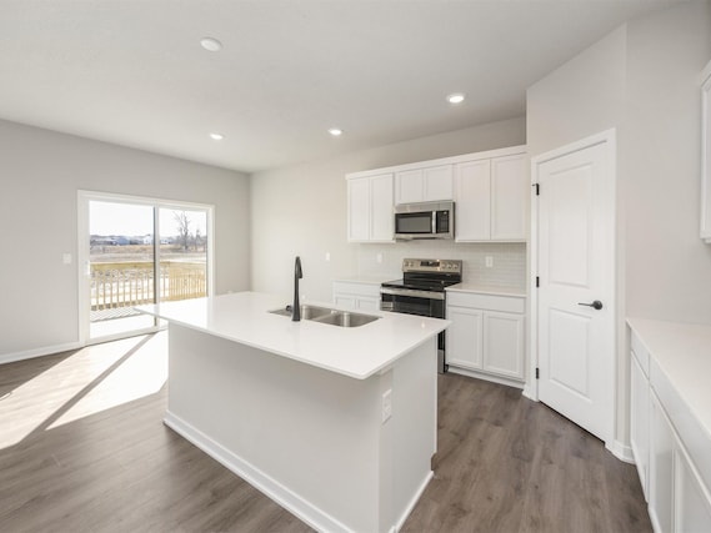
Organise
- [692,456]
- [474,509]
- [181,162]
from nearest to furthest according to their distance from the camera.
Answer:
[692,456] < [474,509] < [181,162]

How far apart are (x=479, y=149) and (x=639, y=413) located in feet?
9.90

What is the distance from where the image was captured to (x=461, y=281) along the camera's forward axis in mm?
3969

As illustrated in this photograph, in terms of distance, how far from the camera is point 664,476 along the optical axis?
1320 mm

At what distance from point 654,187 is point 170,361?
11.4ft

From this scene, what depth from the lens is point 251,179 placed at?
253 inches

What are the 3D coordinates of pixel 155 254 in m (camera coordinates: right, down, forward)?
(-3.06, -0.19, 5.13)

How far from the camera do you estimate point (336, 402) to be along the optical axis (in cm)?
157

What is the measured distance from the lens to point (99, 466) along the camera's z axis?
2.09 metres

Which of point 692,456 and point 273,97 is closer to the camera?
point 692,456

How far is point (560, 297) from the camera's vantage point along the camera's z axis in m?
2.60

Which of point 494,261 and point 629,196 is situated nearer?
point 629,196

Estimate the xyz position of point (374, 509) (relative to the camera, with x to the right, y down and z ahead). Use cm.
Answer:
(8, 106, 145)

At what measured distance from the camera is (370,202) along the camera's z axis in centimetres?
446

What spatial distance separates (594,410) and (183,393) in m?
2.93

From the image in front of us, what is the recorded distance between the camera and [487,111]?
3459 mm

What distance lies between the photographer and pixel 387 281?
167 inches

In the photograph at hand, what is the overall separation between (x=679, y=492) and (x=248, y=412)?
1934 mm

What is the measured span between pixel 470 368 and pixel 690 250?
2070 mm

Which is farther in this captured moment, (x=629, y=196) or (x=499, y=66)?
(x=499, y=66)

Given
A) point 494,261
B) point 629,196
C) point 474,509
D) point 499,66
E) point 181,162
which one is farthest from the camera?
point 181,162

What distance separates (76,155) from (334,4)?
414 centimetres

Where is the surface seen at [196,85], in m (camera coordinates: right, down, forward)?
(-1.37, -1.57, 2.90)
